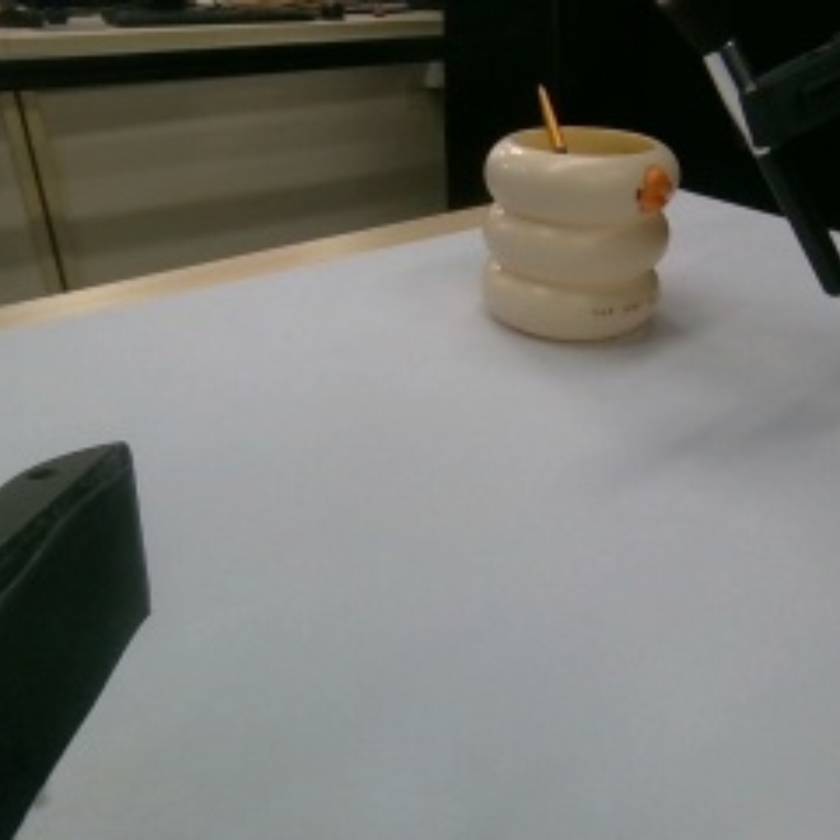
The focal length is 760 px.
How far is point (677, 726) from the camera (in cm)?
20.9
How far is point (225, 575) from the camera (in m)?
0.259
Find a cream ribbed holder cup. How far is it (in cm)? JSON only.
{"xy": [575, 222], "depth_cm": 38.1}
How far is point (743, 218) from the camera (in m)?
0.629
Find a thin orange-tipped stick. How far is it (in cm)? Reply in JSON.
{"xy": [554, 131], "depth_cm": 43.3}
